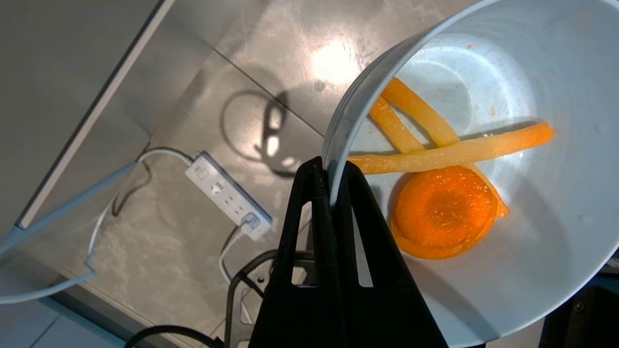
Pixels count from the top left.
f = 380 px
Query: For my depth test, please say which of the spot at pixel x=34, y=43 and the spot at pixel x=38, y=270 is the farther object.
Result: spot at pixel x=38, y=270
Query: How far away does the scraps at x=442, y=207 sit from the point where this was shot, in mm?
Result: 201
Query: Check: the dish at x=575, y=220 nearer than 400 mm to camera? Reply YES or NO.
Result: YES
